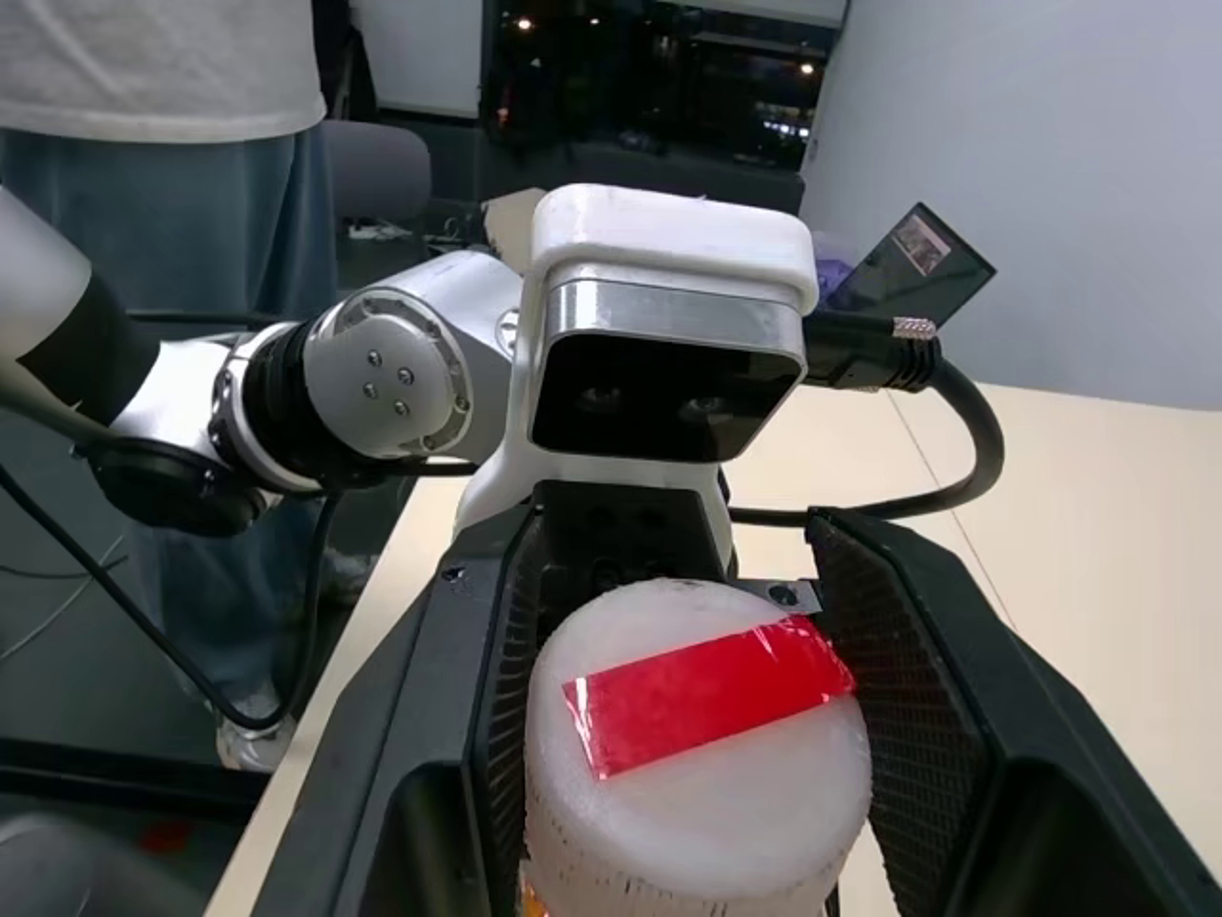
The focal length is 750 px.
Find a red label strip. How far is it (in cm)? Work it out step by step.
Location: (642, 711)
Edge pixels: (579, 732), (829, 648)
Size in the image = √((829 - 579)² + (732 - 648)²) = 264 px
Physical size ≈ 2.9 cm
Distance from the camera = focal length · physical size / size in the image = 750 · 2.9 / 264 = 8.2 cm
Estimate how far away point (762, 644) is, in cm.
8.5
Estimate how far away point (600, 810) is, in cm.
7.4
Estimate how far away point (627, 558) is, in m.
0.130
